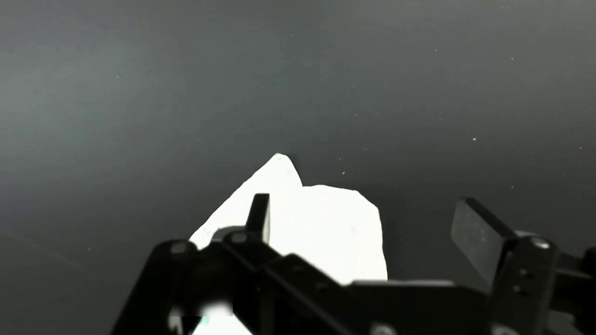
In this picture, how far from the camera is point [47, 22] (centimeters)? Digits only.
27.8
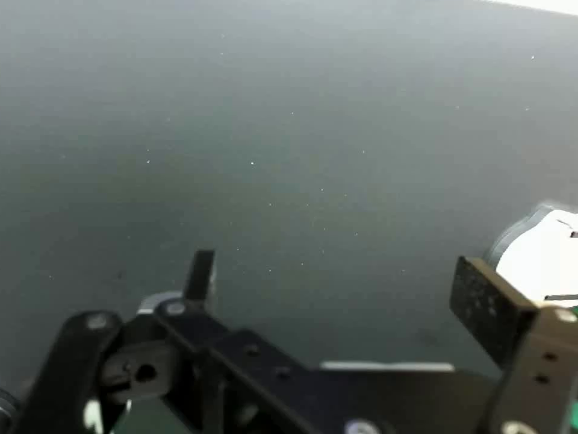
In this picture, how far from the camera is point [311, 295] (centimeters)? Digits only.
63.0
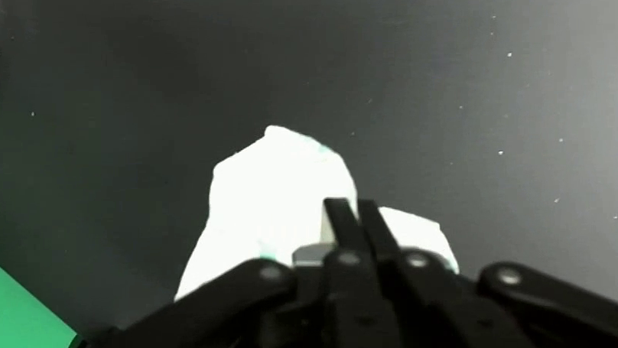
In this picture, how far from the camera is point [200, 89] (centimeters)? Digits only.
32.3
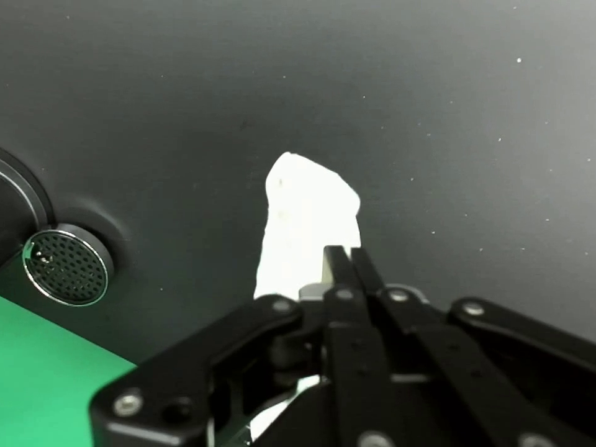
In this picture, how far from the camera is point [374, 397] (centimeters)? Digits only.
8.1
